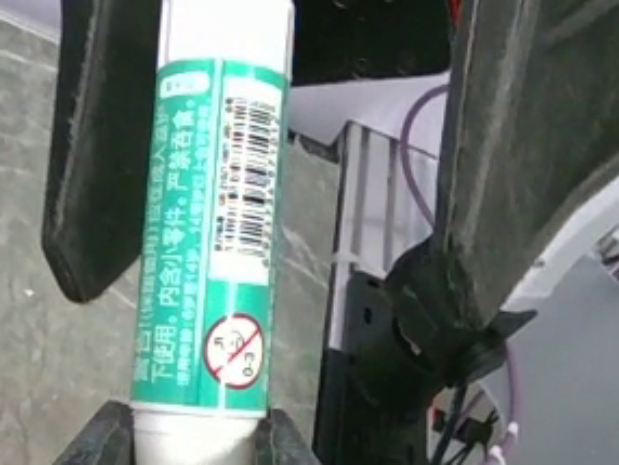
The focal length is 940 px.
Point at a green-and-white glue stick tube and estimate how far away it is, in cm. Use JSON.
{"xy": [213, 200], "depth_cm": 12.8}
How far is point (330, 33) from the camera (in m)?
0.186
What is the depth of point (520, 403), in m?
0.741
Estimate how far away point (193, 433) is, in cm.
12.9
